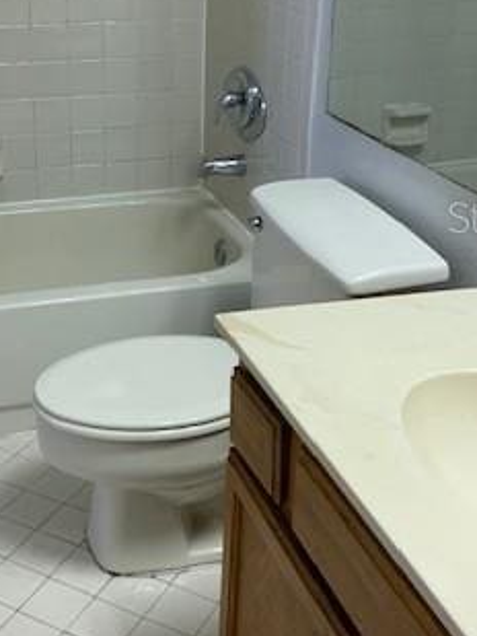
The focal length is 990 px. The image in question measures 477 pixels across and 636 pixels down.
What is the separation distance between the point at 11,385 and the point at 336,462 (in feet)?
4.91

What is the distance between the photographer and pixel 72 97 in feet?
9.40

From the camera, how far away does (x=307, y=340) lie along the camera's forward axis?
1371 mm

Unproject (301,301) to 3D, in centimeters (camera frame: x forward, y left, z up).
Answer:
(191, -12, 3)

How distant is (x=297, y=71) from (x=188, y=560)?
45.3 inches

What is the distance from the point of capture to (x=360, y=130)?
2.13m

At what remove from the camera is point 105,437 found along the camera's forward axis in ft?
6.04

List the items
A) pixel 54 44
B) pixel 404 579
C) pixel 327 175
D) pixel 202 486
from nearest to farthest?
1. pixel 404 579
2. pixel 202 486
3. pixel 327 175
4. pixel 54 44

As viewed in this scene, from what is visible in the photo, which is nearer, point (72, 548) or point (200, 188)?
point (72, 548)

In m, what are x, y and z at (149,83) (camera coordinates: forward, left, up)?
(2.93, 0.27, 0.71)

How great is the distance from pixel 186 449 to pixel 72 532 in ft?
1.50

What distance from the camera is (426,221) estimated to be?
6.29 feet

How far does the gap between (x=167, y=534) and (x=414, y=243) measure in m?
0.78

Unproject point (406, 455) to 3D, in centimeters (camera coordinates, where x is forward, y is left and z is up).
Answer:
(113, -18, -15)

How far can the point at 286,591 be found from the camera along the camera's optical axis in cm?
134

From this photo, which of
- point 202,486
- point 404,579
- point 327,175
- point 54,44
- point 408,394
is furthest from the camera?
point 54,44

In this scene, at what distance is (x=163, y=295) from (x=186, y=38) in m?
0.89

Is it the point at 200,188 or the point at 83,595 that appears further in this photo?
the point at 200,188

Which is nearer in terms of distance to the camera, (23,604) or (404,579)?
(404,579)

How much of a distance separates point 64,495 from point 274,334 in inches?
42.8

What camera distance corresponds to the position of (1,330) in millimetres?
2381

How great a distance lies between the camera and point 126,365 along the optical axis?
202 centimetres

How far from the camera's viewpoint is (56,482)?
7.67 ft
